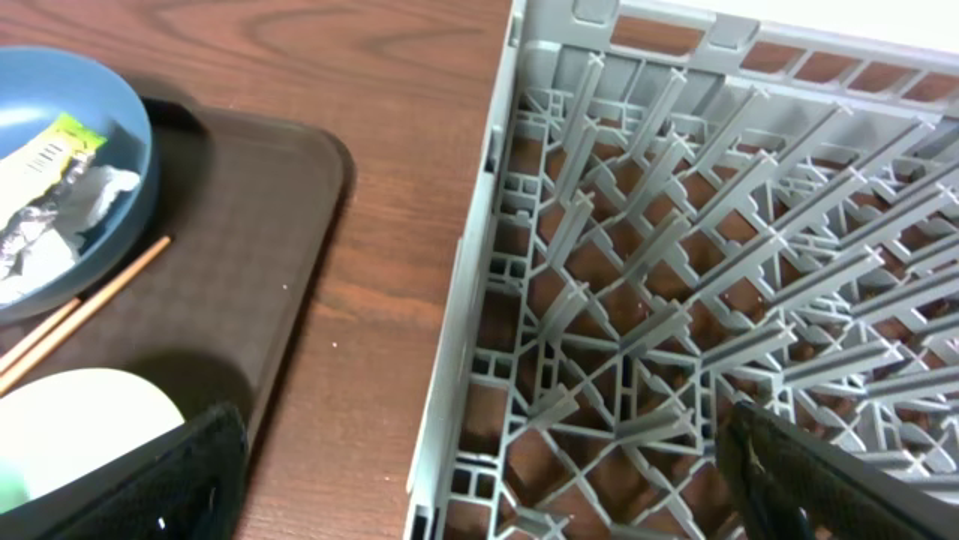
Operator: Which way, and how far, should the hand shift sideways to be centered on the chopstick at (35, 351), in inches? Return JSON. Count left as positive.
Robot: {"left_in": 10.5}
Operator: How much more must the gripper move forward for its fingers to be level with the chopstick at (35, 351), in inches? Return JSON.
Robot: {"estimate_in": 6.7}
